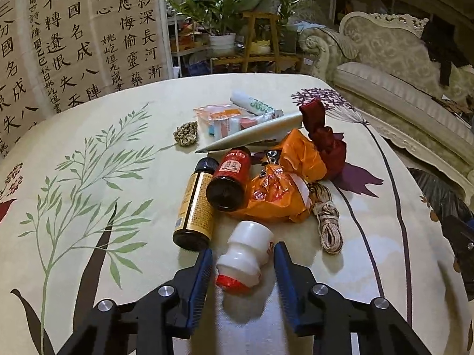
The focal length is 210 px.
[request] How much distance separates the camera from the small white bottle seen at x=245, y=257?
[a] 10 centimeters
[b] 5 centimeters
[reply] [a]
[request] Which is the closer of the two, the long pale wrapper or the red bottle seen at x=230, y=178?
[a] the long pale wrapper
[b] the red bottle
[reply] [b]
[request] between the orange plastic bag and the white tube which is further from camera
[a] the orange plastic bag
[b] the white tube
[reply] [b]
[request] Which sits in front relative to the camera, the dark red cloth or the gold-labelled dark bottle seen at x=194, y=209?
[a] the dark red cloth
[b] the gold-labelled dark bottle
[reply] [b]
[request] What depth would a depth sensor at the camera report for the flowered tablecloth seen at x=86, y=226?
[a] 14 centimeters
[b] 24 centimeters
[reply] [a]
